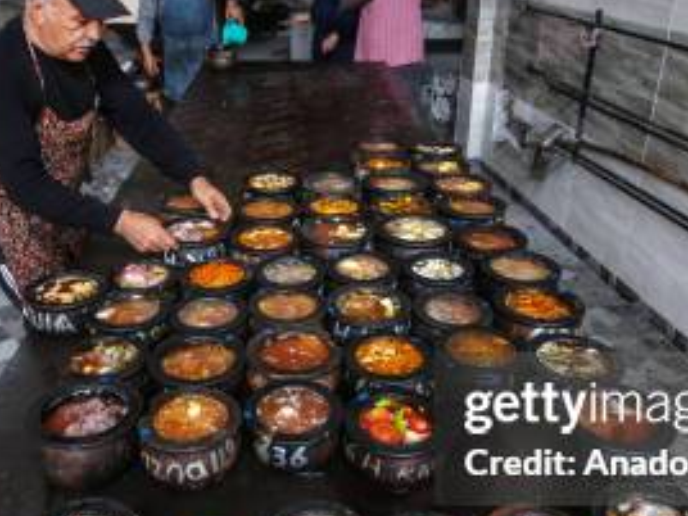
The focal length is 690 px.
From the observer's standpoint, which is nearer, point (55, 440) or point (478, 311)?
point (55, 440)

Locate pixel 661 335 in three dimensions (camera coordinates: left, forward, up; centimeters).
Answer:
(-196, 448, -48)

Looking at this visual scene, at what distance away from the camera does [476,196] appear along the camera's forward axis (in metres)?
3.08

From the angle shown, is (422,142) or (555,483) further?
(422,142)

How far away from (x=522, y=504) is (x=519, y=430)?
0.24 meters

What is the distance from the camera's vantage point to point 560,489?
1.57 m

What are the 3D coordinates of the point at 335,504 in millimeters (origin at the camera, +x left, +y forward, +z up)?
(25, 1443, -515)

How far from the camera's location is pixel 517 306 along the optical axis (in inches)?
86.1

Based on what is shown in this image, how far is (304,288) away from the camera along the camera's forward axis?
2217 mm

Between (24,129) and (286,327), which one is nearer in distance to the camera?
(286,327)

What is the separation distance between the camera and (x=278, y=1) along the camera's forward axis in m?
15.6

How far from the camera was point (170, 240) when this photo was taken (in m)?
2.42

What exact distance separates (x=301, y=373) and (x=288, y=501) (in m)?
0.35

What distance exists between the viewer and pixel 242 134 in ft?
13.5

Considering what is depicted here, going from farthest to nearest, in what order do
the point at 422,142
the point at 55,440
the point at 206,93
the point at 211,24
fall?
the point at 211,24 → the point at 206,93 → the point at 422,142 → the point at 55,440

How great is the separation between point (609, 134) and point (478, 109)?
240 centimetres

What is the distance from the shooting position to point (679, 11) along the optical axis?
4.18 metres

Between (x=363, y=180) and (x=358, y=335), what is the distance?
53.9 inches

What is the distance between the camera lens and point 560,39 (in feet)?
18.5

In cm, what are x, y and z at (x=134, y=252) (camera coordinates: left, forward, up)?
(81, 257, 2)

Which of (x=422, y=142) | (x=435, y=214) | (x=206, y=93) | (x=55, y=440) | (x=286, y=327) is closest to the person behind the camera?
(x=55, y=440)

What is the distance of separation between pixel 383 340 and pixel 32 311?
109 cm

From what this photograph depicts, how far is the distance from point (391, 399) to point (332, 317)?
0.42m
